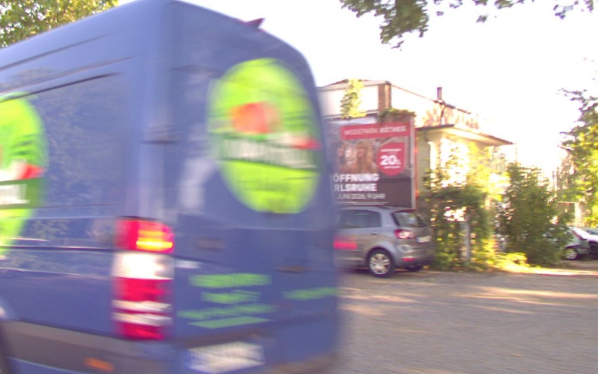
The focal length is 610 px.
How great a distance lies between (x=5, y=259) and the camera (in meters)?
3.35

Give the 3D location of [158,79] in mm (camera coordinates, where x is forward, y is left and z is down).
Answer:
(2872, 677, -504)

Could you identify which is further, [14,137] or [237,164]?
[14,137]

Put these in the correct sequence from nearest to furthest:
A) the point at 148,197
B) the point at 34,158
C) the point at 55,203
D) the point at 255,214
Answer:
the point at 255,214 < the point at 148,197 < the point at 55,203 < the point at 34,158

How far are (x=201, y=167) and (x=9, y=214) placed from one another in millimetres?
1563

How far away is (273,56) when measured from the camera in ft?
8.24

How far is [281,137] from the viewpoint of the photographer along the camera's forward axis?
2428 millimetres

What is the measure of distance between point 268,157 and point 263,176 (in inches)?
2.9

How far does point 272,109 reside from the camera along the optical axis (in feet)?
8.05

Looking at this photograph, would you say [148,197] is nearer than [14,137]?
Yes

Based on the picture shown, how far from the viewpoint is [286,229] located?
7.74 ft

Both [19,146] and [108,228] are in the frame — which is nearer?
[108,228]

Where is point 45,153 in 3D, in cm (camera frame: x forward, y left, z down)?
(333, 144, -19)

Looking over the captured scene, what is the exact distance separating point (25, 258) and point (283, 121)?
182 cm

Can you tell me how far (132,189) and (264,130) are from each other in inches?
33.7

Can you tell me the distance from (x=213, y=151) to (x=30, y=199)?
1.39 metres

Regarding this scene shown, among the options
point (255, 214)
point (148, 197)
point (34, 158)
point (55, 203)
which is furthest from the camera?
point (34, 158)

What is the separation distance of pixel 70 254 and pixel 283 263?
51.8 inches

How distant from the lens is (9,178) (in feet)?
11.7

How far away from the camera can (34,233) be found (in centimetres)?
329

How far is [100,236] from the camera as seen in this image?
9.67ft

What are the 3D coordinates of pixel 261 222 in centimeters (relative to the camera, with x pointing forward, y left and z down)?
(236, 15, 13)

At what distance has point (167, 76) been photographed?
9.40ft
